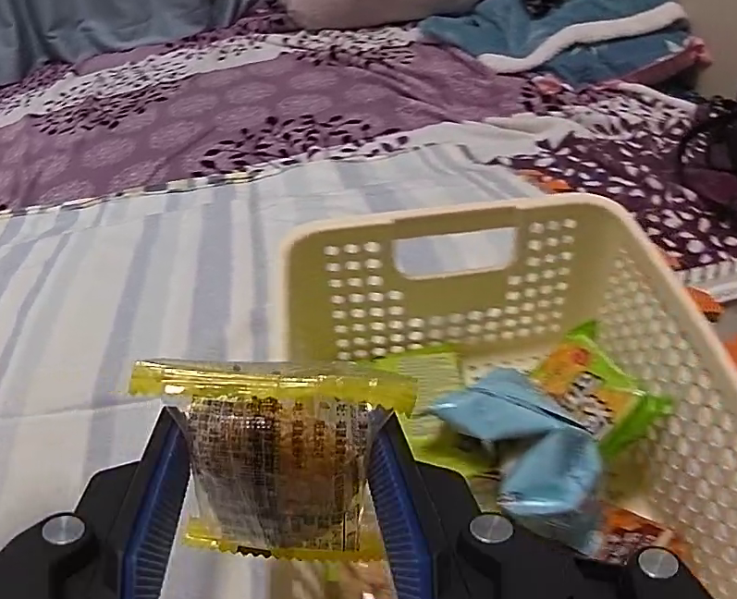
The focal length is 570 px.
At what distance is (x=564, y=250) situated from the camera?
0.321 metres

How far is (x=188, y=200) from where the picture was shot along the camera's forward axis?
711mm

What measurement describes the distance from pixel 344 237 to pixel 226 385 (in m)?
0.197

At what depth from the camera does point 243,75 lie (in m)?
1.095

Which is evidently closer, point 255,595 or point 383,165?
point 255,595

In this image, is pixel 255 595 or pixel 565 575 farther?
pixel 255 595

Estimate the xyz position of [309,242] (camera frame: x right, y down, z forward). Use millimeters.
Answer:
(-31, -30, 297)

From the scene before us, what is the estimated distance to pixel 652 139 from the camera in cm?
81.6

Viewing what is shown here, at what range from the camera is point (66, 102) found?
108.7 cm

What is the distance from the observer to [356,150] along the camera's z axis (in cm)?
81.4

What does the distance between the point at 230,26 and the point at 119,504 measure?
5.011 feet

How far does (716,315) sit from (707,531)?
0.758 feet

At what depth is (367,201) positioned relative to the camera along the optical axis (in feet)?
1.856

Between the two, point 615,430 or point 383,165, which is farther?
point 383,165

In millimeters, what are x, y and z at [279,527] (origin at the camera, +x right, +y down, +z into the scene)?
(-18, 50, 118)

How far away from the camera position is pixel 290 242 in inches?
11.32

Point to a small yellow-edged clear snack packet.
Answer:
[271, 452]

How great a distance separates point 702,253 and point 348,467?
2.111 ft
